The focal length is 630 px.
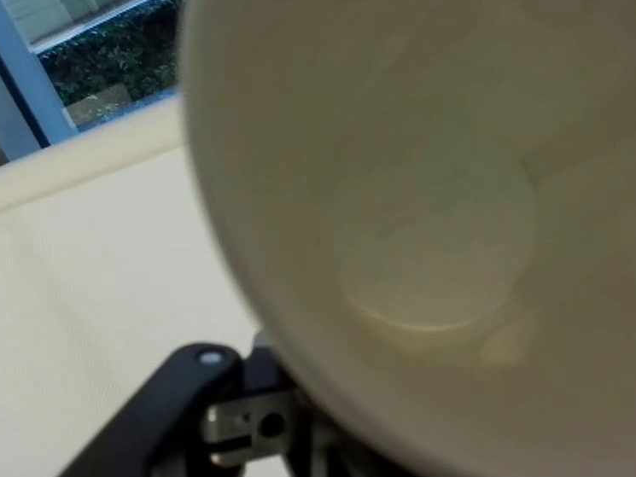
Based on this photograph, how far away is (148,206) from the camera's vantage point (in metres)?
0.581

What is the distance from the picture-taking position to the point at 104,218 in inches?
23.54

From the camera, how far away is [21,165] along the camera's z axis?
0.602 meters

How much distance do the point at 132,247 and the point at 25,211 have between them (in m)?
0.118

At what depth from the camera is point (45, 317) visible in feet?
2.188

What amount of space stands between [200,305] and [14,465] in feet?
1.258

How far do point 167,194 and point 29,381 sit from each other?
1.036 ft

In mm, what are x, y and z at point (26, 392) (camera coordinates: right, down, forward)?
(-337, 179, 723)

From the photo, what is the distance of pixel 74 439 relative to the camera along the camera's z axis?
734 mm

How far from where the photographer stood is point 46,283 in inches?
25.52

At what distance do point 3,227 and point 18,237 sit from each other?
1.8 centimetres

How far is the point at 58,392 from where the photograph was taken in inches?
27.96

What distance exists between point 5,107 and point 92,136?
138 mm

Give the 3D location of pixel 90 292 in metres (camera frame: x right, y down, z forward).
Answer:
(-0.233, 0.055, 0.639)

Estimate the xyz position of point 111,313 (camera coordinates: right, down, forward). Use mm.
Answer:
(-213, 78, 644)

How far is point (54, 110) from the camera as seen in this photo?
0.680m

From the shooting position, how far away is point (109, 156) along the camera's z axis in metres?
0.568

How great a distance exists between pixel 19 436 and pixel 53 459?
0.050 m
